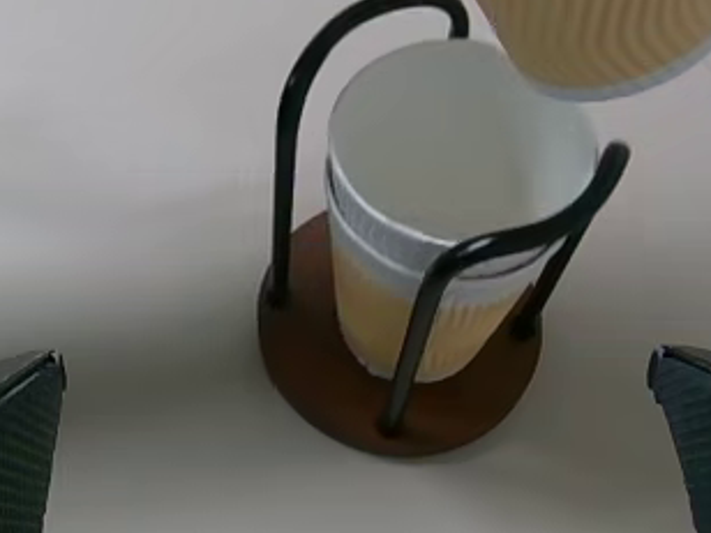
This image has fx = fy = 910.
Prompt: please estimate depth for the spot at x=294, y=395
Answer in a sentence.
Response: In this image, the depth of the spot at x=294, y=395 is roughly 12.6 in.

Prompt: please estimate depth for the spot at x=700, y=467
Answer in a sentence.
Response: In this image, the depth of the spot at x=700, y=467 is roughly 3.9 in.

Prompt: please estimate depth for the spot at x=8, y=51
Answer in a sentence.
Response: In this image, the depth of the spot at x=8, y=51 is roughly 15.5 in.

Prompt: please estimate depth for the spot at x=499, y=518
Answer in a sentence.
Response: In this image, the depth of the spot at x=499, y=518 is roughly 12.3 in.

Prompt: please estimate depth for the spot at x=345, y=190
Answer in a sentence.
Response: In this image, the depth of the spot at x=345, y=190 is roughly 9.4 in.

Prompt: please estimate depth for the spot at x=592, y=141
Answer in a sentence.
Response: In this image, the depth of the spot at x=592, y=141 is roughly 9.6 in.

